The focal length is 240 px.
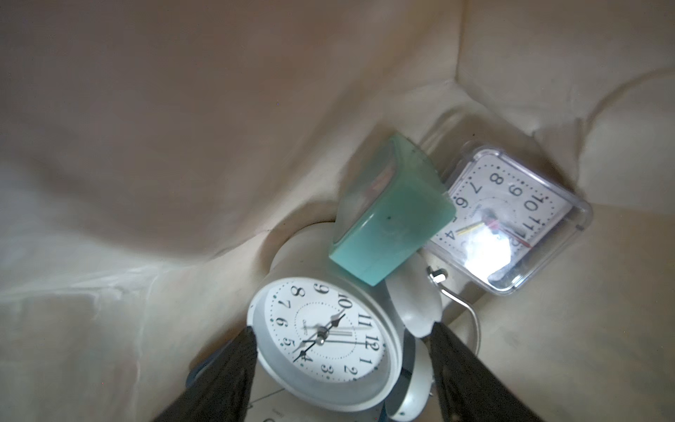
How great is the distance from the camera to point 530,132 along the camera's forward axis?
116 millimetres

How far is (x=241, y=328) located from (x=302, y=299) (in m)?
0.078

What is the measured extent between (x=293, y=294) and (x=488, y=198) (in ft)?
0.415

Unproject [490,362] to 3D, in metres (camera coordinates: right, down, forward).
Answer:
(0.099, 0.094, 0.154)

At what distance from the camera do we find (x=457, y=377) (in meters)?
0.078

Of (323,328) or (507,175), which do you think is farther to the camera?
(323,328)

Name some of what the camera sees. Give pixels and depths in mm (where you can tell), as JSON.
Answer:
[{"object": "round clock", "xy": [321, 339], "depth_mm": 166}, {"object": "teal clock", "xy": [391, 219]}, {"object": "clear clock", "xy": [511, 215]}]

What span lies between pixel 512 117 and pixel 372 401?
17.5 centimetres

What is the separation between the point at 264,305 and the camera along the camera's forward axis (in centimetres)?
16.1

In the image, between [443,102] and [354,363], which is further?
[354,363]

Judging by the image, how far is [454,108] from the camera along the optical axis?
0.135m

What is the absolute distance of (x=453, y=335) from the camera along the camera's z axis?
0.089 m

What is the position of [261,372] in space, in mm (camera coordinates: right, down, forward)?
(-60, 117, 180)

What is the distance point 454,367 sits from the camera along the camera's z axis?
0.081 meters

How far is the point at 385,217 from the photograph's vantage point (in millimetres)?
107

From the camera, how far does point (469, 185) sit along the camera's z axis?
12.1cm

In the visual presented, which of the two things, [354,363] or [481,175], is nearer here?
[481,175]

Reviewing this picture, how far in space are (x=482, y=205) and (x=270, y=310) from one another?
145 mm
